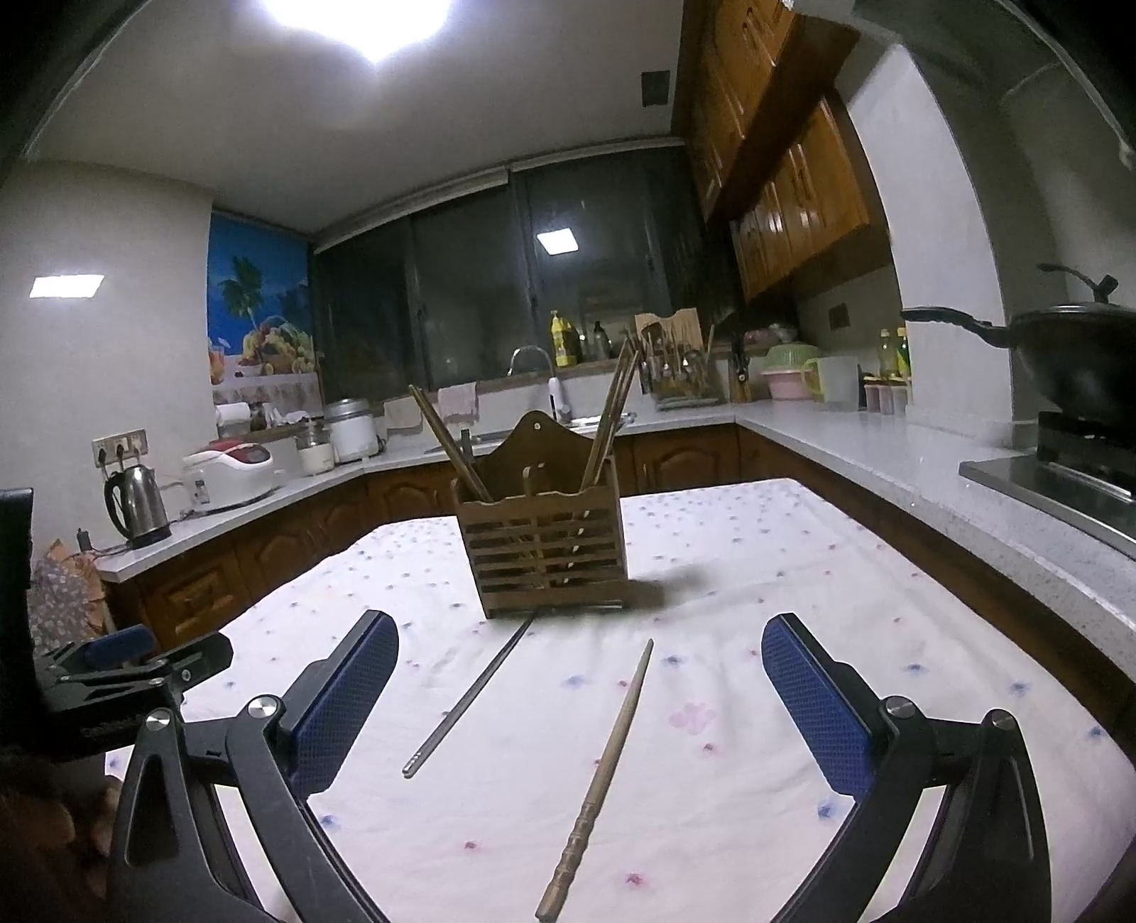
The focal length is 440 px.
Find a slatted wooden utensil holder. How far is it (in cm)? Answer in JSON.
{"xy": [550, 549], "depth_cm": 38.8}
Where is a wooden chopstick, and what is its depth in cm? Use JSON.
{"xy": [574, 857], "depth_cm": 14.8}
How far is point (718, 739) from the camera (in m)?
0.210
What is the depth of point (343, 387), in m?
2.290
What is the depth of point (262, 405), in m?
1.664
